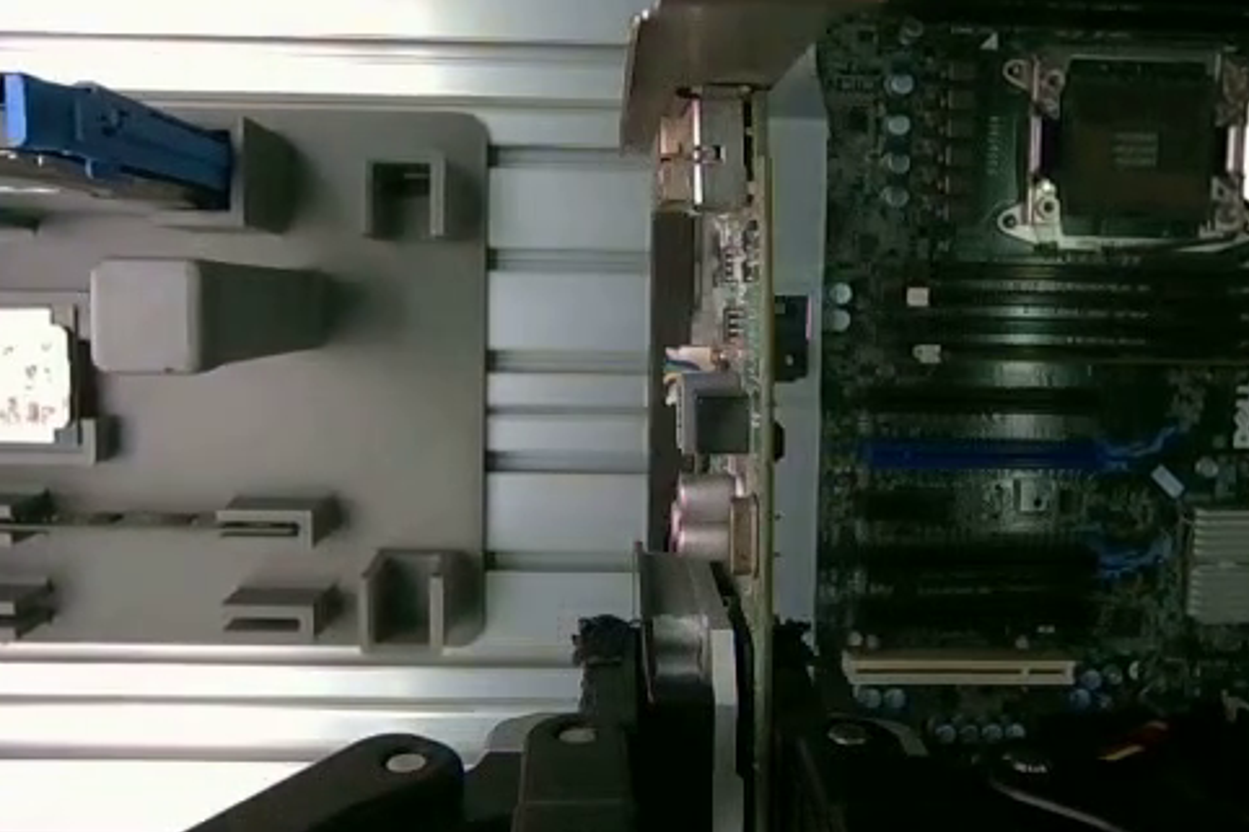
For a two-finger grasp, how wide is the CPU socket located at column 1133, row 125 in cm? A rough figure will do.

About 8 cm

